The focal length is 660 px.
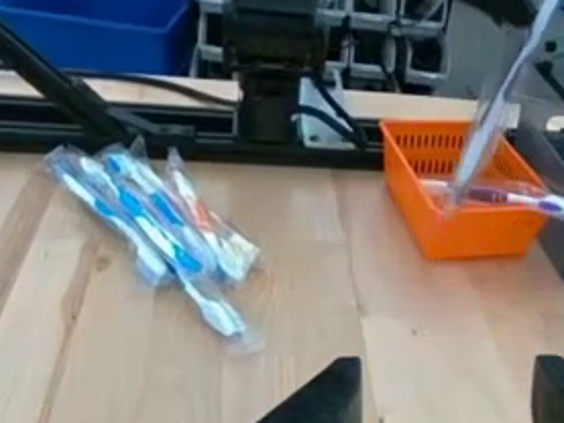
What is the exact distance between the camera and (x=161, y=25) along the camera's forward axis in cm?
236.4

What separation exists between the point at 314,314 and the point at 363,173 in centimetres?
21.0

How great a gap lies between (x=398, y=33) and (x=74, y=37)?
1013 millimetres

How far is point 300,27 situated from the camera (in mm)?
556

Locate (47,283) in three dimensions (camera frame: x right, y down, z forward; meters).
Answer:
(-0.157, 0.050, 0.473)

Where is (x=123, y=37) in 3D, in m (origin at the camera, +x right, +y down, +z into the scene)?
(-0.465, -0.520, 2.129)

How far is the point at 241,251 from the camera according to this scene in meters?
0.487

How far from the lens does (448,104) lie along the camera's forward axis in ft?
2.545

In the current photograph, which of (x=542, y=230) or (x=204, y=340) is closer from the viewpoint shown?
(x=204, y=340)

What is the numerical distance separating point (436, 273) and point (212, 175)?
0.729 ft

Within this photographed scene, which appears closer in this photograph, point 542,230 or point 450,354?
point 450,354

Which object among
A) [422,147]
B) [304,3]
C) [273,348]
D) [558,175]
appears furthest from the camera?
[422,147]

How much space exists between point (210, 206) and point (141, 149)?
0.305 feet

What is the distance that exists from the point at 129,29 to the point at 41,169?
5.360 ft

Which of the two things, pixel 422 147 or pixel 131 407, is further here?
pixel 422 147

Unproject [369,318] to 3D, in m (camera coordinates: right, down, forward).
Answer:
(0.063, 0.076, 0.458)

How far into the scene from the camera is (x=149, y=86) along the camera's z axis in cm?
74.6

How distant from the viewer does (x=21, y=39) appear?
57.4 centimetres

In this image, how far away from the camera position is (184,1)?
233.6 cm

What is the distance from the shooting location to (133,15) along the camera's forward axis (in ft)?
7.832

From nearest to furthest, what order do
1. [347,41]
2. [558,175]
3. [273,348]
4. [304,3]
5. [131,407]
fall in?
[131,407] → [273,348] → [558,175] → [304,3] → [347,41]

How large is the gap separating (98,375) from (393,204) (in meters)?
0.298

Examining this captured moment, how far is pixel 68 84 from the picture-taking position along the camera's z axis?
1.947 feet
